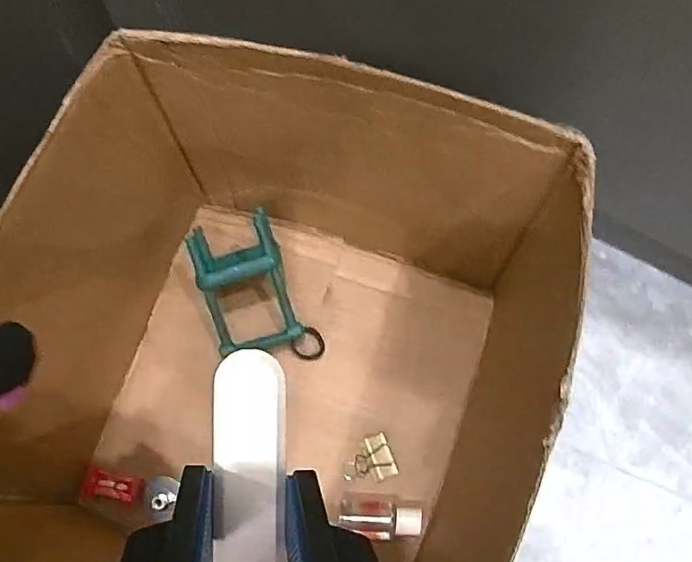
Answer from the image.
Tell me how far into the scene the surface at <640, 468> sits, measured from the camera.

38.0 centimeters

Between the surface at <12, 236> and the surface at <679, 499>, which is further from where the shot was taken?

the surface at <679, 499>

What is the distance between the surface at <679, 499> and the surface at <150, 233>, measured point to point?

47.1 centimeters

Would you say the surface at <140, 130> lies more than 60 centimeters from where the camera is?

no

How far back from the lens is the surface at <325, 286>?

36.6 centimeters

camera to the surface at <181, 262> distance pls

39.2 centimeters

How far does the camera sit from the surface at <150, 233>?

34.7 centimeters

